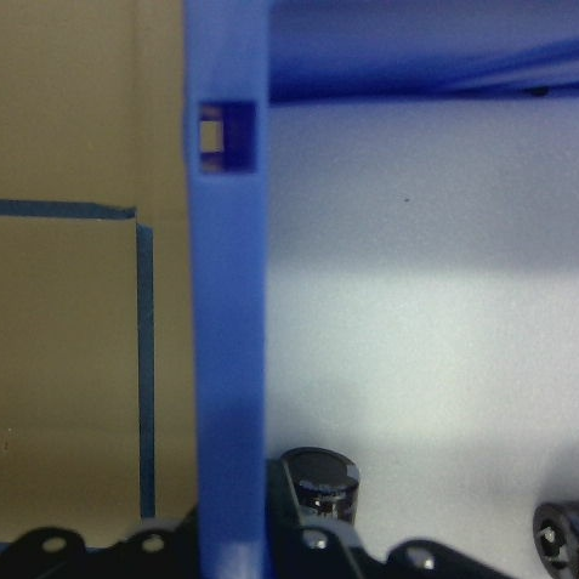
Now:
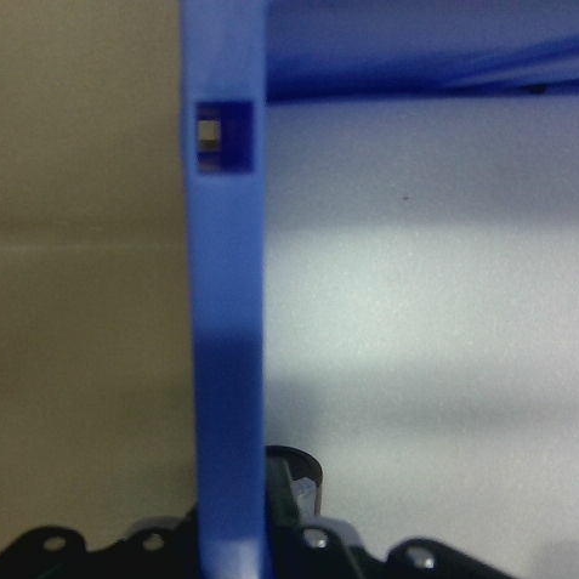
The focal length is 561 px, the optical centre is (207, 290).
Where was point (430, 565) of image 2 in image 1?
on the gripper
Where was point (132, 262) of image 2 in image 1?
out of view
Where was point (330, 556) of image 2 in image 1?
on the gripper
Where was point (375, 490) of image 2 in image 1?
out of view
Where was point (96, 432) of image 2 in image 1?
out of view
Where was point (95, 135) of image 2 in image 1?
out of view
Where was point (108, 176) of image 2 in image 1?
out of view
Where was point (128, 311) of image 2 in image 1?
out of view
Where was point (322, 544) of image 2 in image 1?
on the gripper
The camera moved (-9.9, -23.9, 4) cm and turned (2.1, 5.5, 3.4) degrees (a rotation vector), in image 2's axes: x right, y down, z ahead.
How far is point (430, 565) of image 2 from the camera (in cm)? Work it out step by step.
Match in image 1: it moves with the camera, so can't triangulate
Estimated depth: about 10.2 cm
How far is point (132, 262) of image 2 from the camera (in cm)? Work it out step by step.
Match in image 1: out of view, so can't triangulate
Estimated depth: about 23.3 cm
